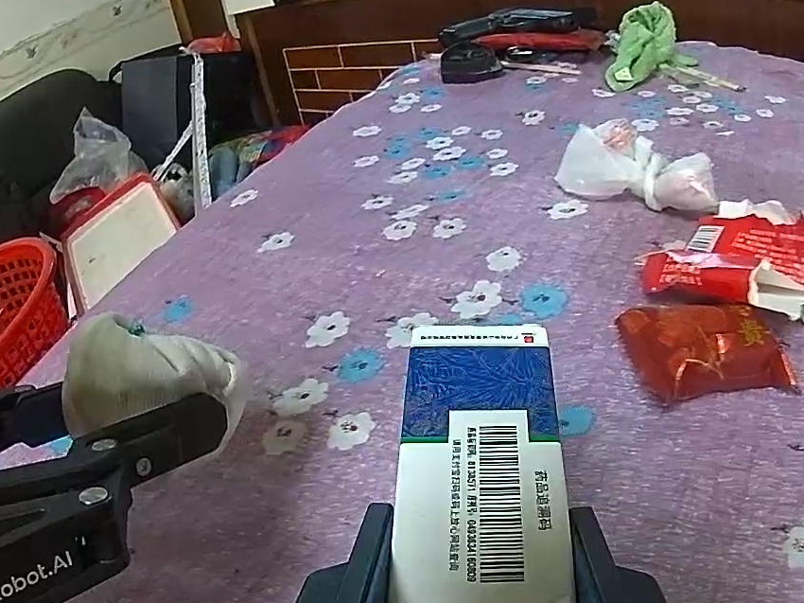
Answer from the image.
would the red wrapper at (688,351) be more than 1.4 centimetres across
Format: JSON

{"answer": true}

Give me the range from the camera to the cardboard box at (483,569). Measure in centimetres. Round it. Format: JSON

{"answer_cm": 10}

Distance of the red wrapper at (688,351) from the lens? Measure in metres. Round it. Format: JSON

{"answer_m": 0.21}

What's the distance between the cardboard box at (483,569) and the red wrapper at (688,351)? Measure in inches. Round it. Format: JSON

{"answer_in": 6}

